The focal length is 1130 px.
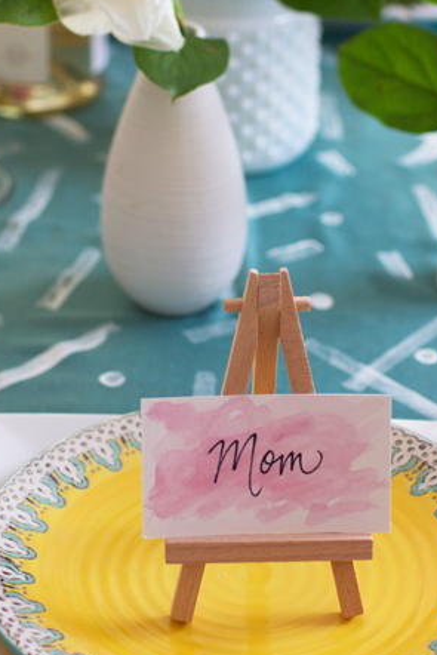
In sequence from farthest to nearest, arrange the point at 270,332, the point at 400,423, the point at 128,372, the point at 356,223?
the point at 356,223 → the point at 128,372 → the point at 400,423 → the point at 270,332

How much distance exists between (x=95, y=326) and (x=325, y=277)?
0.17m

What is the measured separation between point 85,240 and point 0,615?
415mm

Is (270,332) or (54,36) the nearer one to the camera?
(270,332)

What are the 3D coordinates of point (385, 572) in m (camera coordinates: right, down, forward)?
(0.08, 0.11, 0.52)

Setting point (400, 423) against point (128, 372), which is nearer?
point (400, 423)

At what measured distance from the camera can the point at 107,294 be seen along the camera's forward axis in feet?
2.60

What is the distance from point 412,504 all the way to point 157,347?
0.24 m

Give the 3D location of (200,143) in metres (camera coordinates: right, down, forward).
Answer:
(-0.01, -0.11, 0.70)

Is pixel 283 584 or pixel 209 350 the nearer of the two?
pixel 283 584

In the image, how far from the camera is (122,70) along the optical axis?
1075mm

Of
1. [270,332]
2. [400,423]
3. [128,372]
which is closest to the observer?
[270,332]

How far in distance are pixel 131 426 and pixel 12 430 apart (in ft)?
0.21

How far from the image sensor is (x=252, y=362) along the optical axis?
0.49 meters

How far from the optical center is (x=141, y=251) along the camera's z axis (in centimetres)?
73

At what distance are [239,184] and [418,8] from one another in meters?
0.46

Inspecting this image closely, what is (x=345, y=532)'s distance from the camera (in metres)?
0.49

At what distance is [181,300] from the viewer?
2.45 feet

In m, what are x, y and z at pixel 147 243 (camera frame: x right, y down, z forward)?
(-0.05, -0.05, 0.72)

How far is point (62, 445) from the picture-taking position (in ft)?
1.87

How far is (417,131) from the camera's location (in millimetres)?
711

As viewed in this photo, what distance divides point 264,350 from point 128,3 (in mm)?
214

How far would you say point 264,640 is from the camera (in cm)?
49
